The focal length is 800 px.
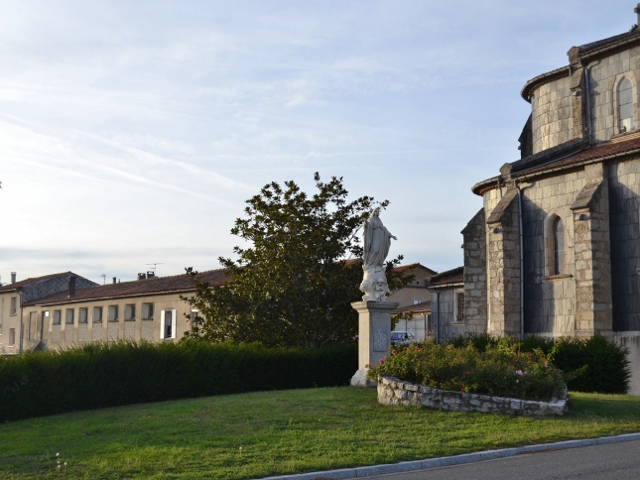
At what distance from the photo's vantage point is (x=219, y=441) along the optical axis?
37.4ft

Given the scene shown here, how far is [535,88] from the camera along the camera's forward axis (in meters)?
29.8

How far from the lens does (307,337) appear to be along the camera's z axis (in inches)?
1032

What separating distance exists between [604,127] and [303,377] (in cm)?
1287

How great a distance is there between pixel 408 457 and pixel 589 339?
37.3 ft

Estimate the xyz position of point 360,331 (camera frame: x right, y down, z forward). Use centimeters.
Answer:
(95, 214, 1861)

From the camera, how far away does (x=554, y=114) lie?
28659 millimetres

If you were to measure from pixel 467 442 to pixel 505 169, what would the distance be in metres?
16.4

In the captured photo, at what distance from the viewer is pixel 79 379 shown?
19.1 metres

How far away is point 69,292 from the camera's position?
61.0 metres

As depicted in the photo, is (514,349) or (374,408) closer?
(374,408)

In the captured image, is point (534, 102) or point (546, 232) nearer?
point (546, 232)

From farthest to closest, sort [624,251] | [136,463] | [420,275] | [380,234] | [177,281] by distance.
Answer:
[420,275], [177,281], [624,251], [380,234], [136,463]

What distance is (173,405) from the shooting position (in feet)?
57.1

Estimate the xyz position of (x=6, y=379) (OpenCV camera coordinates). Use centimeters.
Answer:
(-717, 319, 1817)

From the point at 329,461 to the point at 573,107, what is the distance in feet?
68.2

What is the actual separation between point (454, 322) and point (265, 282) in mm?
14962

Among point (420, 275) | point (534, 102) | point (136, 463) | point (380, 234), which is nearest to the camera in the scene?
point (136, 463)

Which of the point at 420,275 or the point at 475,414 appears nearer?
the point at 475,414

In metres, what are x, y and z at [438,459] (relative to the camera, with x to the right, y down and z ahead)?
(1.47, 2.73, 9.95)

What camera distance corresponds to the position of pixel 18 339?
6251 centimetres

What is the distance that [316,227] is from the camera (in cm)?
2658

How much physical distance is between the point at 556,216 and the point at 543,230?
22.8 inches
